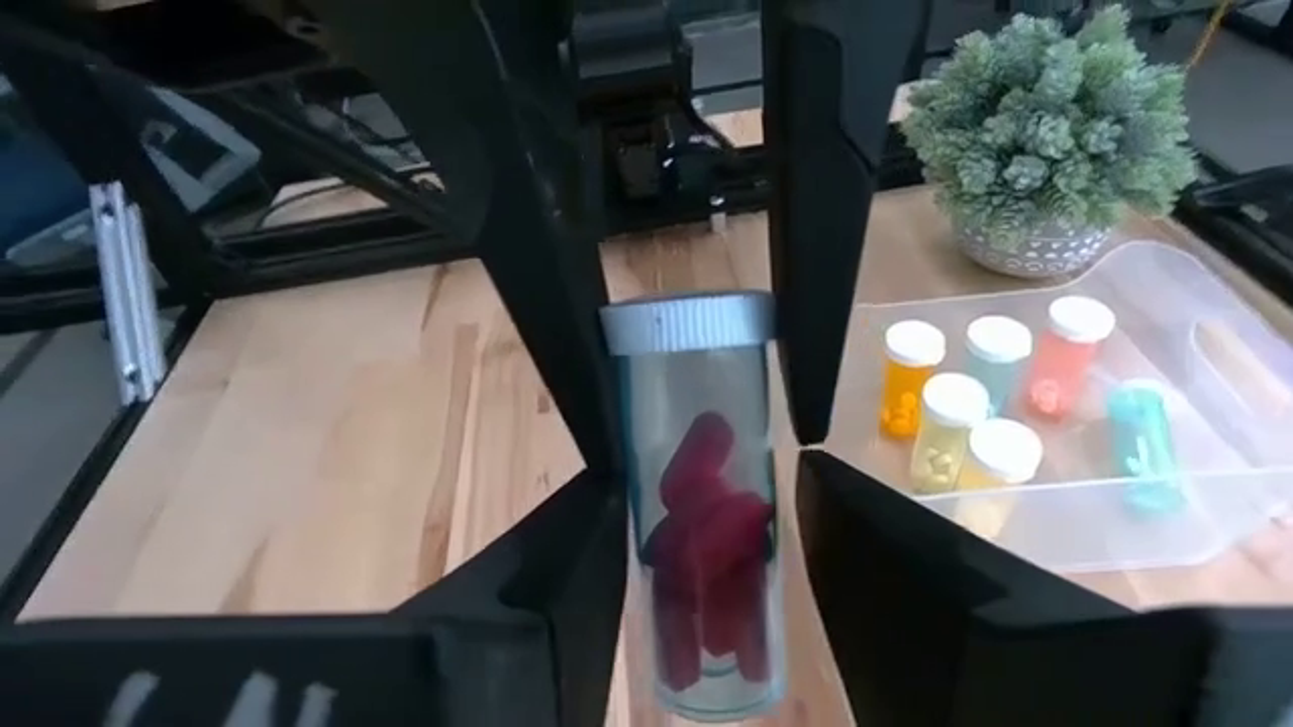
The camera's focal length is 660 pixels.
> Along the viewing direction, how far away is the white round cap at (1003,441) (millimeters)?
It's about 263 mm away.
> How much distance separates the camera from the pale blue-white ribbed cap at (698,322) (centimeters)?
Approximately 8.5 cm.
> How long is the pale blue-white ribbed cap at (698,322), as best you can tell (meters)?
0.023 m or so.
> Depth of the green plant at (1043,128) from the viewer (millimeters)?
I'd estimate 338 mm.
